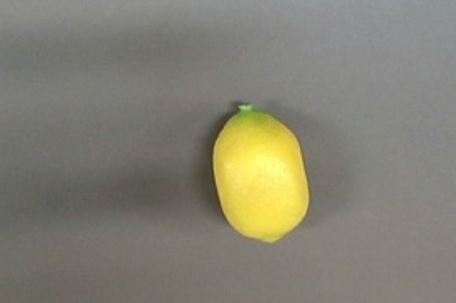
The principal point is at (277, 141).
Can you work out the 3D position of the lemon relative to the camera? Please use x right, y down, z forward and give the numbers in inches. (-0.4, 0.9, 16.0)
